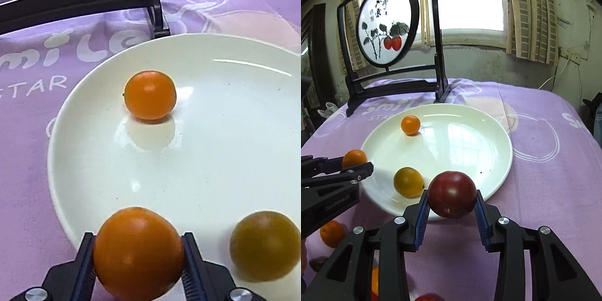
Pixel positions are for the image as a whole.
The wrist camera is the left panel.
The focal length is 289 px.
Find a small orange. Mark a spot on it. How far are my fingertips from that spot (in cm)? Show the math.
Where the fingertips would meet: at (136, 246), depth ~ 13.1 cm
Small orange: at (150, 94), depth ~ 20.2 cm
Ahead = object depth - fingertip depth = 20.2 - 13.1 = 7.1 cm
Right of the fingertips ~ 1.0 cm
Down from the fingertips ~ -8.9 cm
Total distance = sqrt(ahead**2 + right**2 + down**2) = sqrt(7.1**2 + 1.0**2 + (-8.9)**2) = 11.4 cm
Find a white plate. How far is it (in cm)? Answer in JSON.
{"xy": [235, 82], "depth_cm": 23.8}
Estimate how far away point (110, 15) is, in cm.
33.0
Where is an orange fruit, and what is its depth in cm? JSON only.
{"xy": [137, 253], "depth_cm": 9.5}
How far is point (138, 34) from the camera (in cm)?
30.1
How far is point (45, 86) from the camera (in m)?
0.256
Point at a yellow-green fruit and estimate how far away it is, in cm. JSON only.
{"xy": [266, 245], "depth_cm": 12.8}
